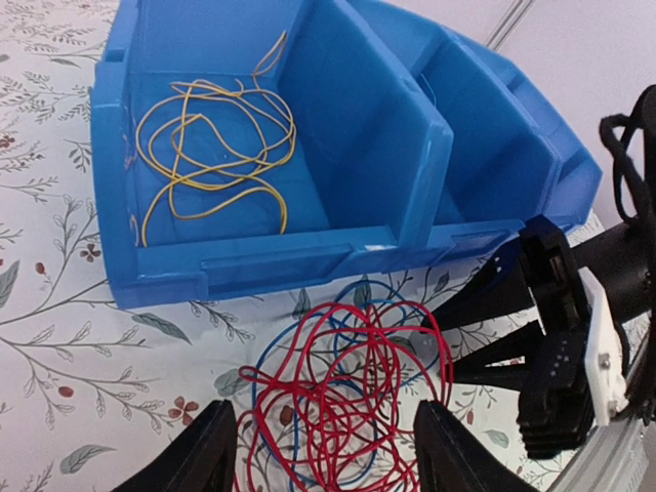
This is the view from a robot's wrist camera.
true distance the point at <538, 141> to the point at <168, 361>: 30 cm
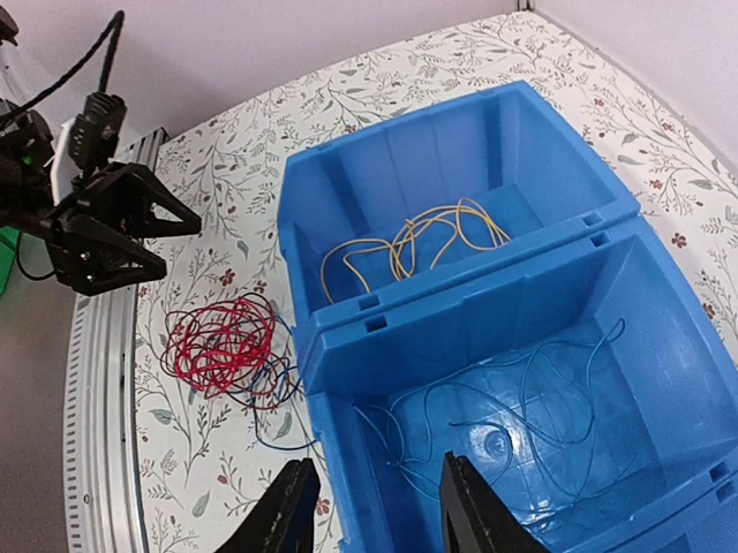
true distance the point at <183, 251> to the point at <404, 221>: 27 cm
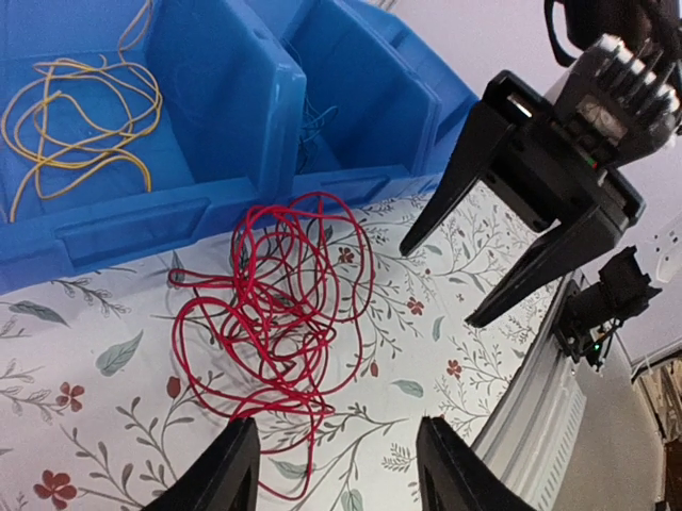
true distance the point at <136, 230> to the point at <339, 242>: 17 cm
